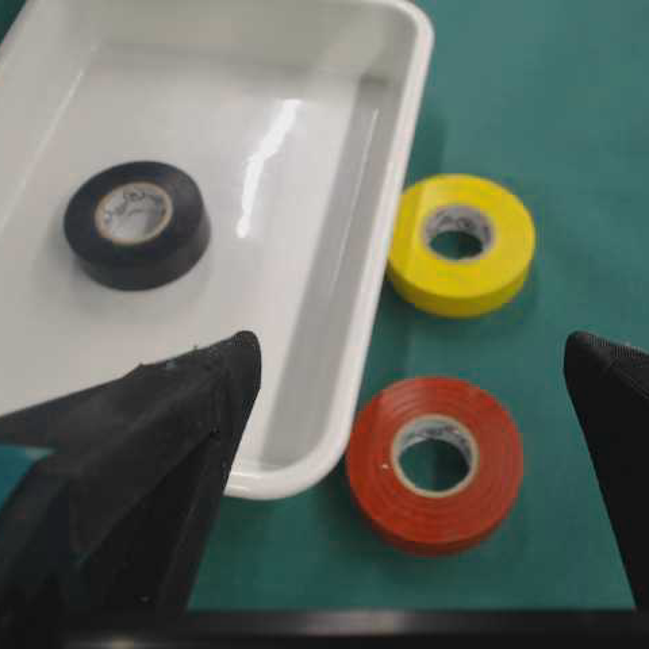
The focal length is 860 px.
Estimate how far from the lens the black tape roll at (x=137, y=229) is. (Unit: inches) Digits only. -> 16.7
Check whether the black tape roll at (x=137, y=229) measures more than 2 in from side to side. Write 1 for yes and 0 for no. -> 1
